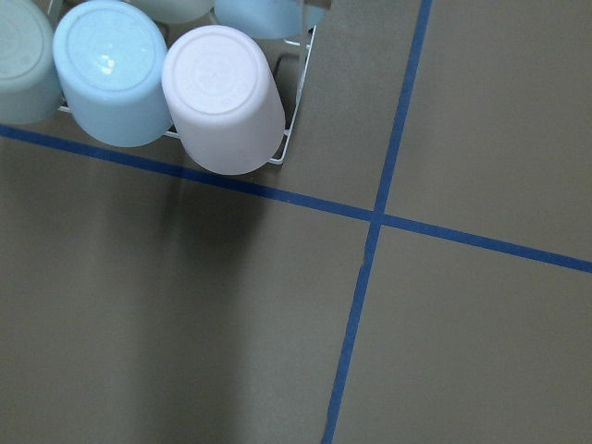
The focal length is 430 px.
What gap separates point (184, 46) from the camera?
0.744 ft

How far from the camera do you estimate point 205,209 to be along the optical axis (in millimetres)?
381

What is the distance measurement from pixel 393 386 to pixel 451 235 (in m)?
0.145

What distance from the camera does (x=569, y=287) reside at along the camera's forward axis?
0.389 meters

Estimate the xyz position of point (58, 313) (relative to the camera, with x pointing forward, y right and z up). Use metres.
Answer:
(0.373, -0.208, -0.081)

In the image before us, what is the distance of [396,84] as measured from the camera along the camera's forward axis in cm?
39.0

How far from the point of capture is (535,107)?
1.291 feet

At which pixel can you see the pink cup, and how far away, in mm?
(222,98), 225 mm

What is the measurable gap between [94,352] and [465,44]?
43.3cm

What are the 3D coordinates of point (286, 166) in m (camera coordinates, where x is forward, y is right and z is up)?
(0.384, -0.010, 0.049)

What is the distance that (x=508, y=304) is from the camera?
0.387 metres

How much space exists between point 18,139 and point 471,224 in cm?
41.1

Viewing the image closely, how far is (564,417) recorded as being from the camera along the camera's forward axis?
15.16 inches

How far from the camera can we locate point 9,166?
0.376 meters

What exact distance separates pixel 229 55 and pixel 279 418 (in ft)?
0.993
